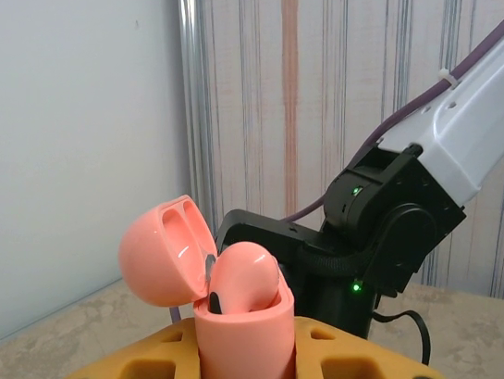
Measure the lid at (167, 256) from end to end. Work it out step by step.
Physical size ≈ 2.2 cm
Edges: (146, 213), (190, 301)
Apparent size = √((190 - 146)² + (301 - 213)²) = 98 px
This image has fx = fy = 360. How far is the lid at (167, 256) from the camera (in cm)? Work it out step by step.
Depth = focal length × physical size / apparent size = 360 × 2.2 / 98 = 8.1 cm
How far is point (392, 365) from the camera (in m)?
0.067
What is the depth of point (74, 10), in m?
0.677
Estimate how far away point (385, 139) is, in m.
0.270
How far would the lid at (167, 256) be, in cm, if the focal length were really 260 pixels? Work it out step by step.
Depth = focal length × physical size / apparent size = 260 × 2.2 / 98 = 5.8 cm
